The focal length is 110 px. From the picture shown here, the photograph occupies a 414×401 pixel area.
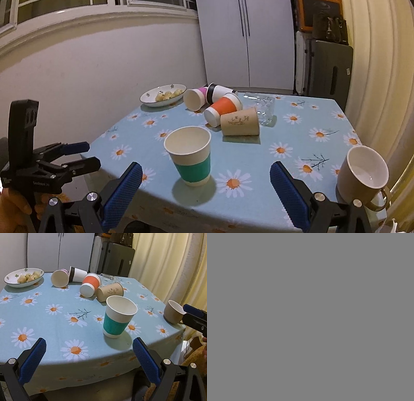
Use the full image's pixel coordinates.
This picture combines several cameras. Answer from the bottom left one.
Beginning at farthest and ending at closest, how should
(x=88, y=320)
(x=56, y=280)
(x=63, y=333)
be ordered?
1. (x=56, y=280)
2. (x=88, y=320)
3. (x=63, y=333)

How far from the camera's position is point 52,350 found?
208 mm

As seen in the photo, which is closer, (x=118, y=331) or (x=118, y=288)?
(x=118, y=331)

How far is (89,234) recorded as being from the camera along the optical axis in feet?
4.159

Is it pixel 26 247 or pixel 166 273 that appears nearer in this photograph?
pixel 166 273

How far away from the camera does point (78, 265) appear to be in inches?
60.66

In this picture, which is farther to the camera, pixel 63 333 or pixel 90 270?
pixel 90 270

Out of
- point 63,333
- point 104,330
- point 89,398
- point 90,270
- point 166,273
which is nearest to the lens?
point 63,333

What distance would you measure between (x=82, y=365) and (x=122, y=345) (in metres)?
0.112

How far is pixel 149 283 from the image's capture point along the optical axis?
1.148 meters

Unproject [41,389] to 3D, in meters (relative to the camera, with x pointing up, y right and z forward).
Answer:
(-0.253, -0.196, 0.264)

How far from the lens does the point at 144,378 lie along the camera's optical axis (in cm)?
55.7

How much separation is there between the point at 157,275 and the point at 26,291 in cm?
117.9

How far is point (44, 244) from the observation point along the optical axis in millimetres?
1107

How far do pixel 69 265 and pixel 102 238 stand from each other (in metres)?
0.667

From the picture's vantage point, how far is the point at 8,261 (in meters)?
0.626

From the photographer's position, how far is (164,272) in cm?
91.7

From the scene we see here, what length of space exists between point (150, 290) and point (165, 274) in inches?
10.95

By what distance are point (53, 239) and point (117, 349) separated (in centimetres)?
161.7

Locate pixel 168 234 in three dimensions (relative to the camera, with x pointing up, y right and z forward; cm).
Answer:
(80.4, 71.2, 71.9)

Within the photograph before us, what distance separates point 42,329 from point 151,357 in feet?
0.819

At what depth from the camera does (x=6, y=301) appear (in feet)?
0.869

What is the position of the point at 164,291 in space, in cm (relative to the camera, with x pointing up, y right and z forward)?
(25.1, 63.7, 97.8)
